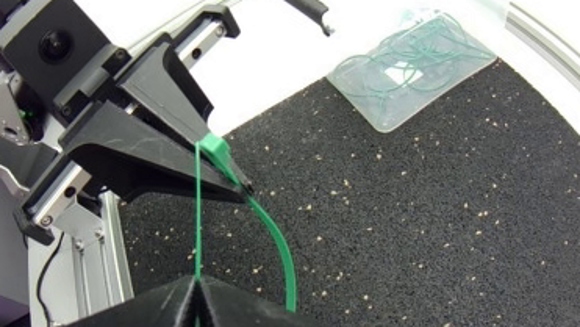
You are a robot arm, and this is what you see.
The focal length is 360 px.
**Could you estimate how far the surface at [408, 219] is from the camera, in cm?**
The surface at [408, 219] sits about 36 cm away.

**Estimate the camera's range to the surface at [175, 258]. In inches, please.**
Somewhere near 16 in.

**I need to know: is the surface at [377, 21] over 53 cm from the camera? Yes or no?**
No

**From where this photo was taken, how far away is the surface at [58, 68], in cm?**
It's about 14 cm away.

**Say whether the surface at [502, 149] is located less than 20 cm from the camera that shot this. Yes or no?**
No

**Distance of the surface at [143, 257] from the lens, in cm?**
It's 42 cm away.

